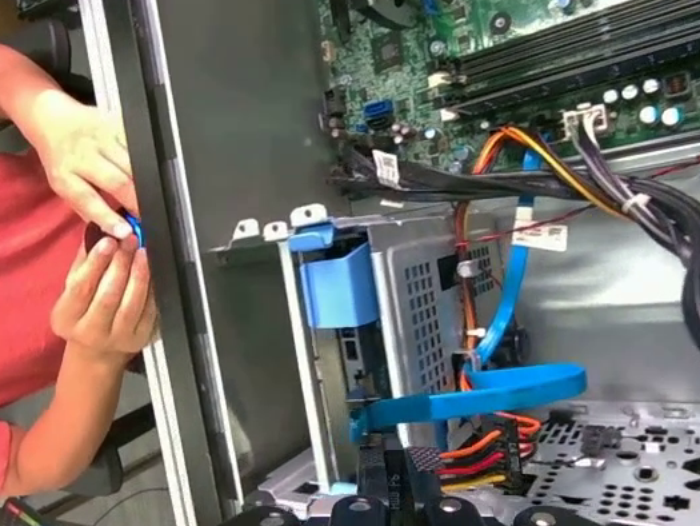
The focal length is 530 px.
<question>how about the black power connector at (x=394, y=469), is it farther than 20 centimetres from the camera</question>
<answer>No.</answer>
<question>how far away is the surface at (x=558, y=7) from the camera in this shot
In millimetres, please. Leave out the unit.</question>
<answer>273</answer>
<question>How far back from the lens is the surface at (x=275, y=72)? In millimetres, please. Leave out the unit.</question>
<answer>311</answer>
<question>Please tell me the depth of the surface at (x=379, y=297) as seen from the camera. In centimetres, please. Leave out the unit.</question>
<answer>20.3</answer>
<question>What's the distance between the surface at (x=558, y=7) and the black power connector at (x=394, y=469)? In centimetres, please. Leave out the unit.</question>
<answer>24.8</answer>
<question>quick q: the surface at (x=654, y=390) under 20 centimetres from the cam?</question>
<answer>No.</answer>
